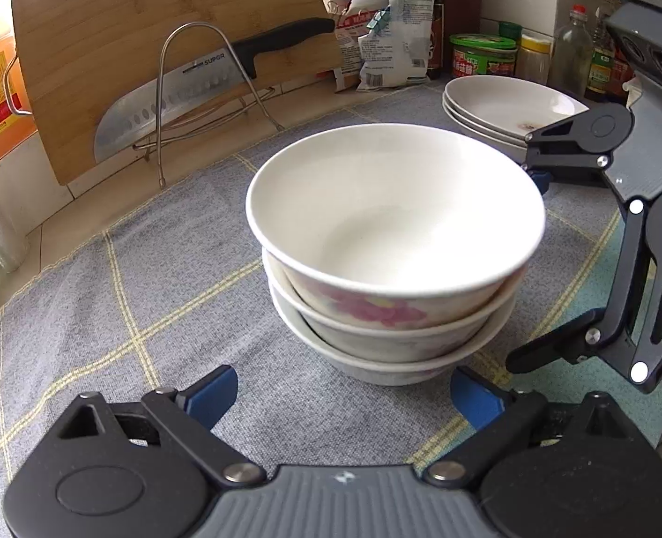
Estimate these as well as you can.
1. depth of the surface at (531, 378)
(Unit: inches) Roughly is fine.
6in
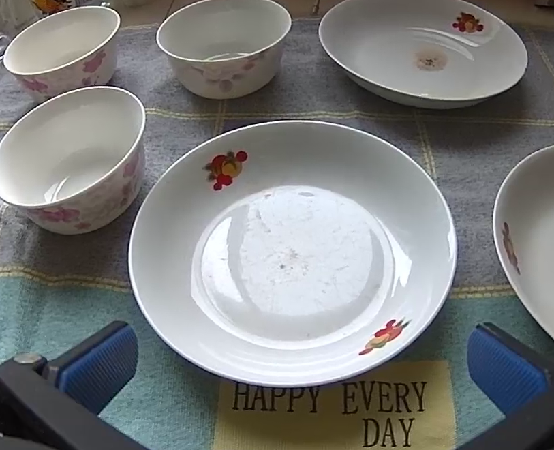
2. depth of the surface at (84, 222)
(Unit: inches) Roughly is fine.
12in
